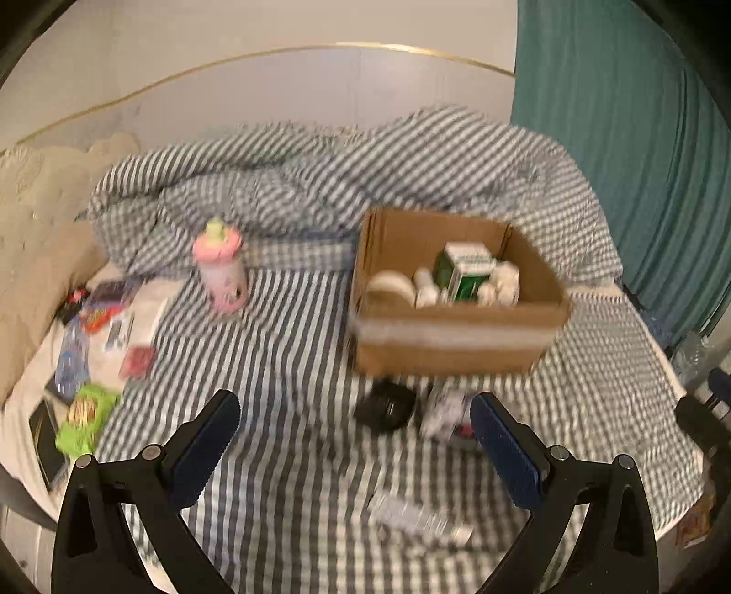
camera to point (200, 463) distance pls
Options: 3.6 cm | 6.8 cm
6.8 cm
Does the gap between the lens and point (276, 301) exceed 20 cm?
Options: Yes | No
Yes
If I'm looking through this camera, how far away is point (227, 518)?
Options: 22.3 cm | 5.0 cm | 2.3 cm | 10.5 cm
22.3 cm
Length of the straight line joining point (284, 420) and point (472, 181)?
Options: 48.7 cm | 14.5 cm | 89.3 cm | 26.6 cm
48.7 cm
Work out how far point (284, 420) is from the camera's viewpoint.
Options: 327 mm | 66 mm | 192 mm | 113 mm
327 mm
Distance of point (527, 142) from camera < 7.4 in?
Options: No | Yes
No
